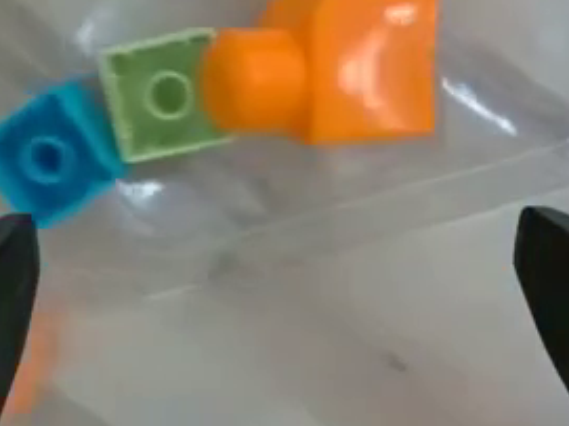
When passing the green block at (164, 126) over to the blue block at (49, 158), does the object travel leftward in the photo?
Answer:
yes
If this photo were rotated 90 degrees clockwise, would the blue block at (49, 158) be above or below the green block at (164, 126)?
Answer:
above
